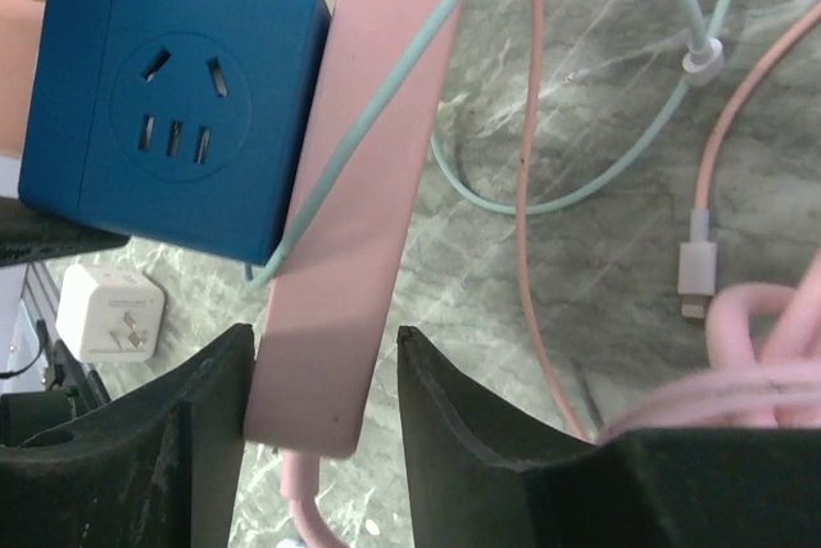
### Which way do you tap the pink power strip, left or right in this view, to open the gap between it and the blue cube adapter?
right

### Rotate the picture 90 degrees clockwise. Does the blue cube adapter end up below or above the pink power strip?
above

